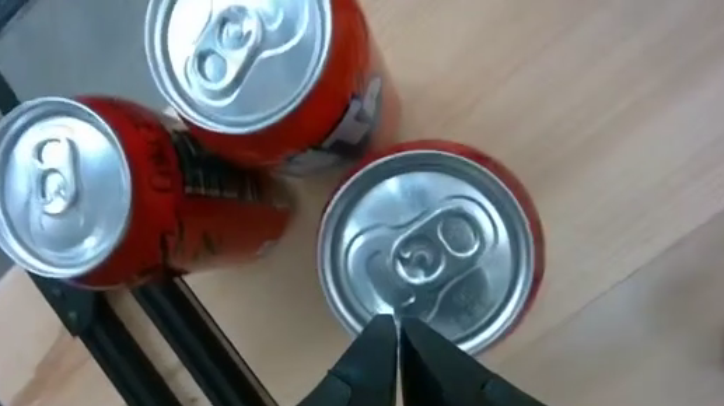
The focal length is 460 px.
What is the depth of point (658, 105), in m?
0.21
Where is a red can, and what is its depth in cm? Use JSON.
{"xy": [119, 209], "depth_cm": 13.0}
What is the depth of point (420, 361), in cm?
8.1
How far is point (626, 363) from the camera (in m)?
0.26
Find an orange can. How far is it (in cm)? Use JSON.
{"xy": [272, 77], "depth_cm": 11.9}
